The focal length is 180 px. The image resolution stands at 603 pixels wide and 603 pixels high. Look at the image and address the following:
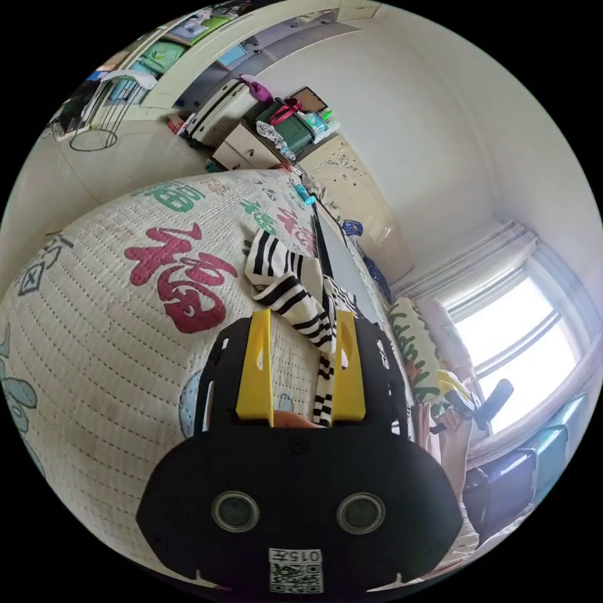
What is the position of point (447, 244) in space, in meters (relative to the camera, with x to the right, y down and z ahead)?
(2.813, -1.239, 2.673)

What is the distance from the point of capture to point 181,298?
0.223 metres

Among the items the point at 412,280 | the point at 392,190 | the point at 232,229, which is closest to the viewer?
the point at 232,229

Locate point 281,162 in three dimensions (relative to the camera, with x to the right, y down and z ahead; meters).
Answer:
(-0.247, -1.548, 1.499)

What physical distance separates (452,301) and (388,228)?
1.647 meters

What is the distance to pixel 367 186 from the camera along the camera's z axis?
2218 mm

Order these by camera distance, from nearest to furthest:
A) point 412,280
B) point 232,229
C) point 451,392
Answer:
point 232,229
point 451,392
point 412,280

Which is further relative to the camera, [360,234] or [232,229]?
[360,234]

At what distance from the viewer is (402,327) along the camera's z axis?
6.217 ft

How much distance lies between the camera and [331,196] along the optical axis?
2303 mm

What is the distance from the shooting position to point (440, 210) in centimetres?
226.7

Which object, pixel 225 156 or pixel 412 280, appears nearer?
pixel 225 156

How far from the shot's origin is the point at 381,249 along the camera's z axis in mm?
2927

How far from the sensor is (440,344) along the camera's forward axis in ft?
5.338

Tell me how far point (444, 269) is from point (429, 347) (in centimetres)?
176.9

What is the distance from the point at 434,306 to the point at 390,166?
2151 millimetres

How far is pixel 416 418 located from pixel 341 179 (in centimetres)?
293.8

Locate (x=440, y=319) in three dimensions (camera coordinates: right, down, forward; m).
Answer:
(1.680, 0.146, 1.816)

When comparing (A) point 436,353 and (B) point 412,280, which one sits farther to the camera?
(B) point 412,280

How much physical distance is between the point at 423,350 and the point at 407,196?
2.386m

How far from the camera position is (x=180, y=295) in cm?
22.3

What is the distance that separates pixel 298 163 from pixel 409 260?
264.7 cm

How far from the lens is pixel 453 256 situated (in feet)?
7.938
